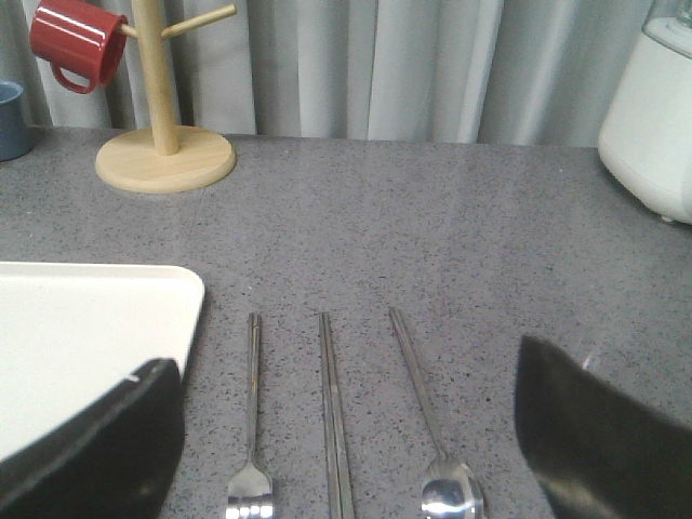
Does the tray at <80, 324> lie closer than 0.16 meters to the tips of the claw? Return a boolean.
False

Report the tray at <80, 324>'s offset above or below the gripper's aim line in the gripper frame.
0.121 meters down

